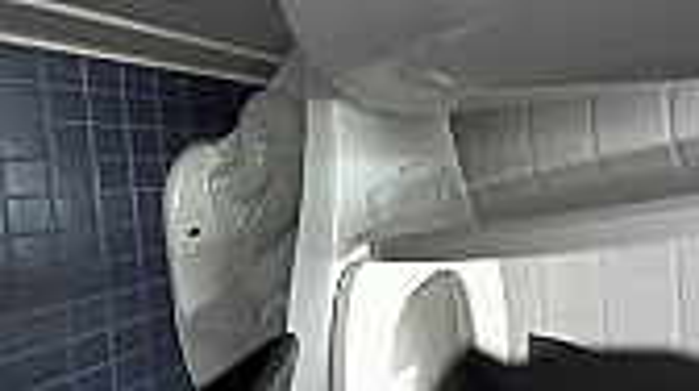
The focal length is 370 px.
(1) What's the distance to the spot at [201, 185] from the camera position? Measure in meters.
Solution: 0.691 m.
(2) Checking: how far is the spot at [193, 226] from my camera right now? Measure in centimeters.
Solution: 67.6 cm.
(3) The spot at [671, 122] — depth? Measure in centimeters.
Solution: 49.6 cm.
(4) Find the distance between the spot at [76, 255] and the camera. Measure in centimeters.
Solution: 57.1 cm.
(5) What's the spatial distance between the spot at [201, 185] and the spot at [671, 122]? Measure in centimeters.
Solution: 73.4 cm.
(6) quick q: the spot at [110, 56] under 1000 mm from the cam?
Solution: Yep.
